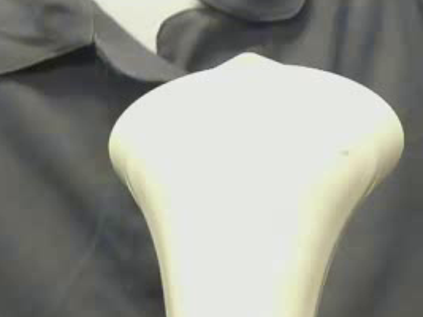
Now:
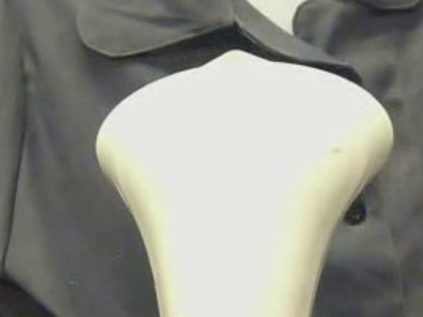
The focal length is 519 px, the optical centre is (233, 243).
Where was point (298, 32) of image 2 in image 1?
[160, 49]
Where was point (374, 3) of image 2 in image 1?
[245, 16]
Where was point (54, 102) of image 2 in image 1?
out of view
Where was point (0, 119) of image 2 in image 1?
out of view
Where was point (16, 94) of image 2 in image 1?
out of view
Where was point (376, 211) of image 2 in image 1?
hidden
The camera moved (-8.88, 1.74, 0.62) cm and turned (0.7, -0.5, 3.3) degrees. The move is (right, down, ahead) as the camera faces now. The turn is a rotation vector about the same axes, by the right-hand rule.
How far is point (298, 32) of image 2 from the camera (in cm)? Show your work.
Same point in image 1: (160, 49)
Lens distortion: too large to triangulate
Estimated depth ≈ 29.0 cm
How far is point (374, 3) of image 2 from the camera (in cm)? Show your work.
Same point in image 1: (245, 16)
Lens distortion: too large to triangulate
Estimated depth ≈ 29.1 cm
